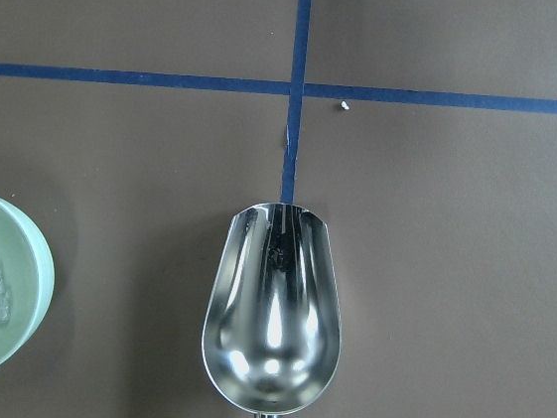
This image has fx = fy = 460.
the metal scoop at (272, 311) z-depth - 13.0 inches
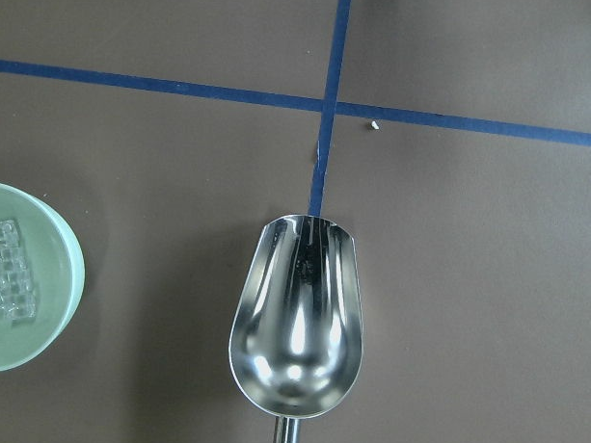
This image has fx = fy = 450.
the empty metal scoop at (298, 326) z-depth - 13.0 inches
